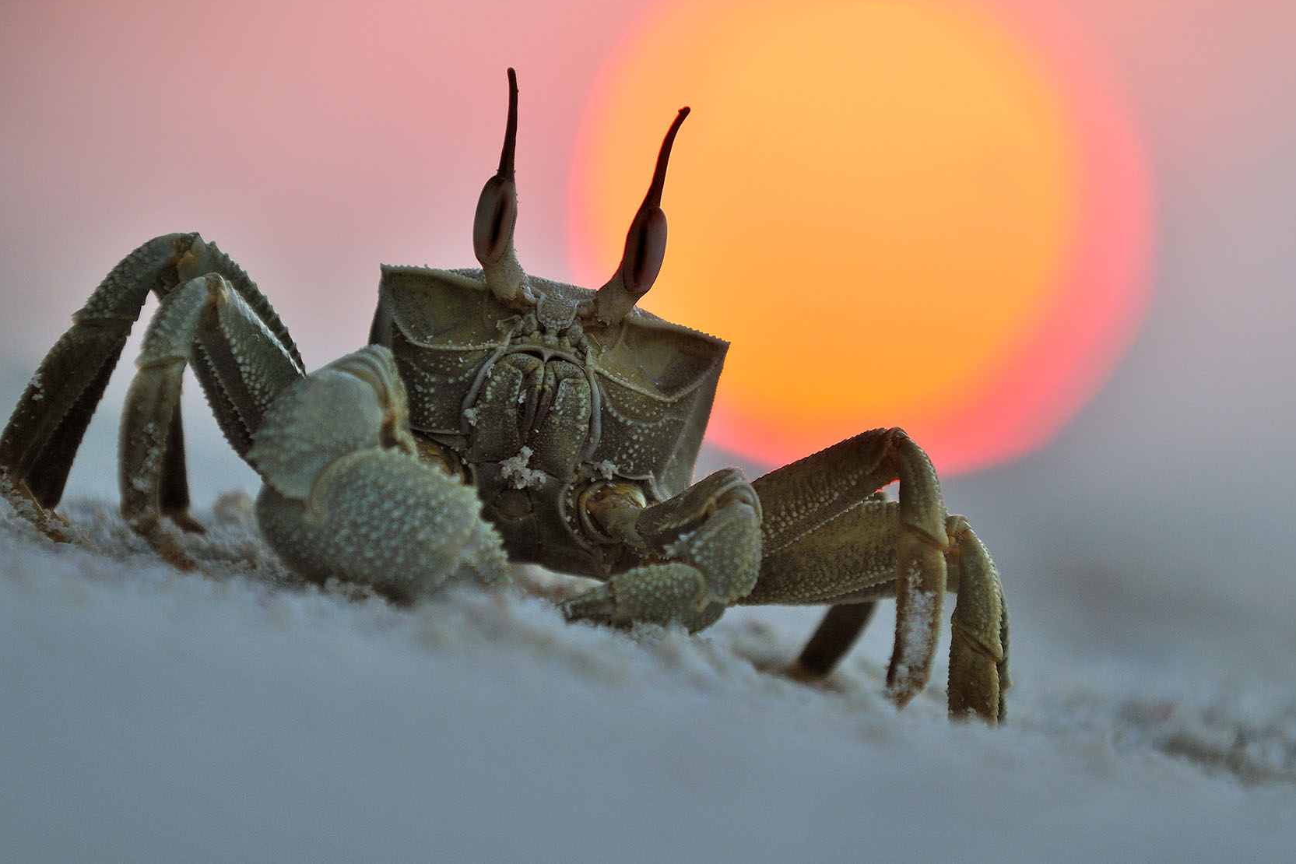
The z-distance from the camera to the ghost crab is 18.7cm.
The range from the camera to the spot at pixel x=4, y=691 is 9.6cm.
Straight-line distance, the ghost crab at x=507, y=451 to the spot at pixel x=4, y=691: 9.4cm.
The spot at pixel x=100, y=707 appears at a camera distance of 9.6cm.
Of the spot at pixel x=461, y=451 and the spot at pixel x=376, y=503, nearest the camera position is the spot at pixel x=376, y=503.
